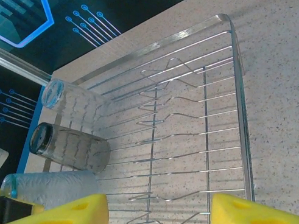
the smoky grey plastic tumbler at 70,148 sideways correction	left: 16.2 centimetres
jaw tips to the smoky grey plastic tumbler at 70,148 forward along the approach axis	30.5 centimetres
